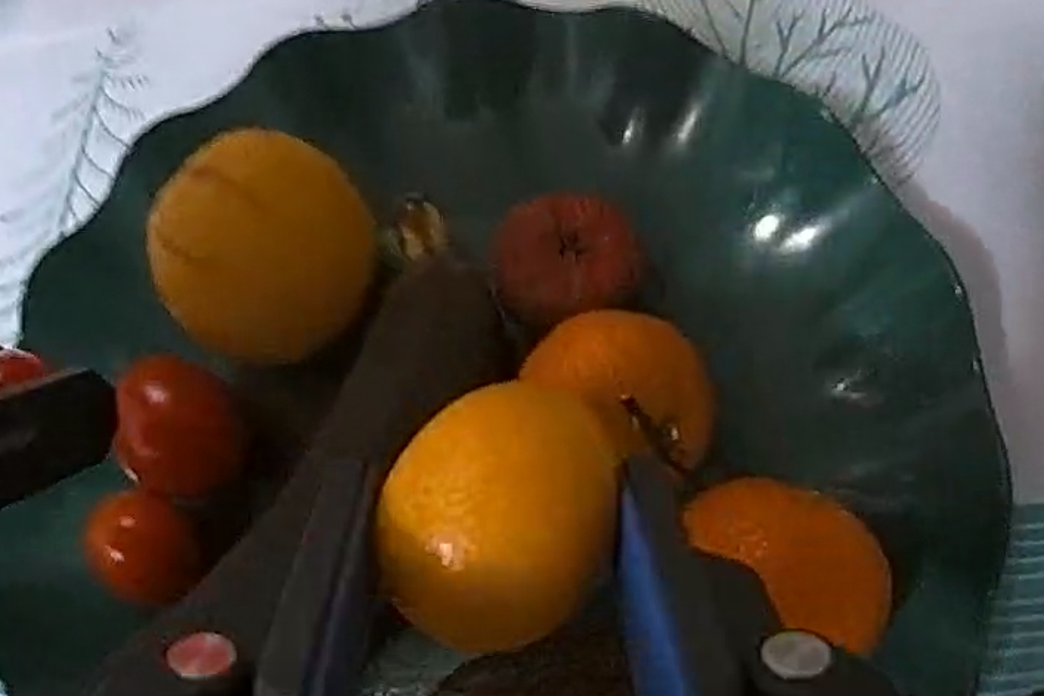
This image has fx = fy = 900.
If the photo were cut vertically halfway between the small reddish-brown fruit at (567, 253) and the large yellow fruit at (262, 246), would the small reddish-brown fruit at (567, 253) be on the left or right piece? right
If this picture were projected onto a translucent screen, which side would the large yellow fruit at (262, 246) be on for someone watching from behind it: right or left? right
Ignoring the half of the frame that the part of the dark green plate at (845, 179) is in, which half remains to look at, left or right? left
